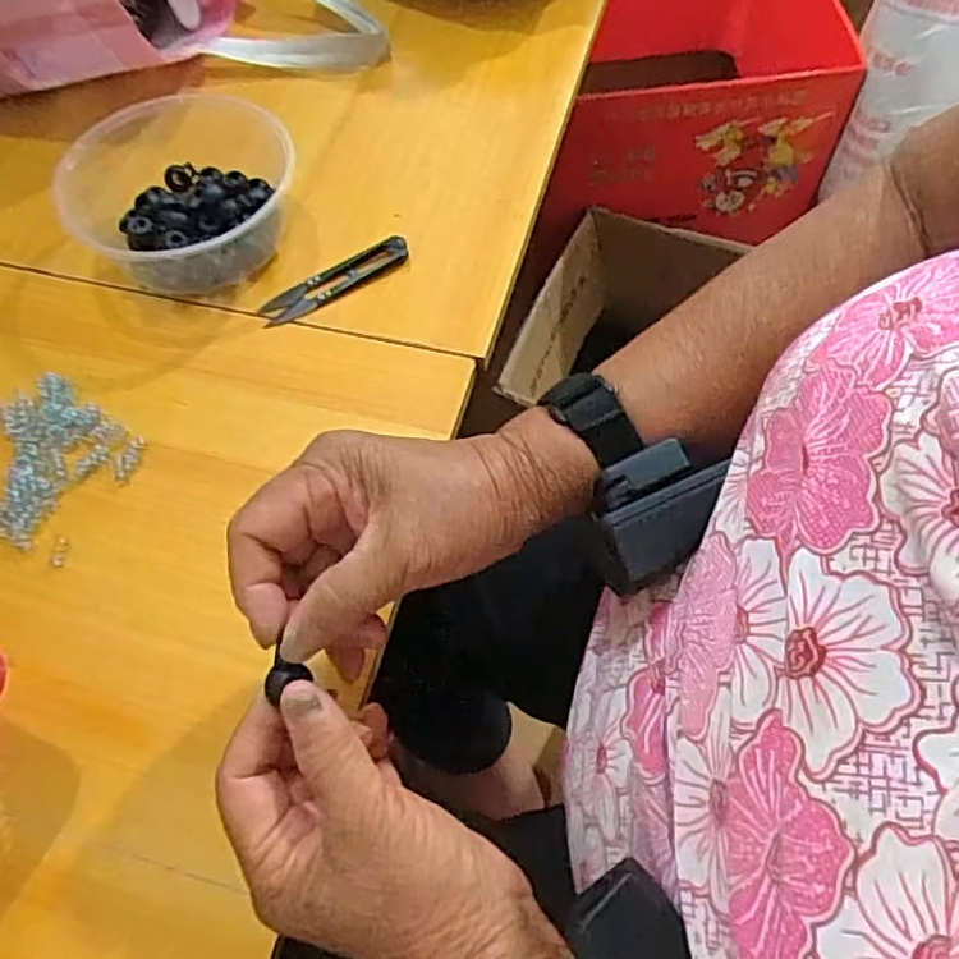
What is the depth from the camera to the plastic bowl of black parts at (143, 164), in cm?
49.3
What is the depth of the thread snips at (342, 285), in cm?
49.1
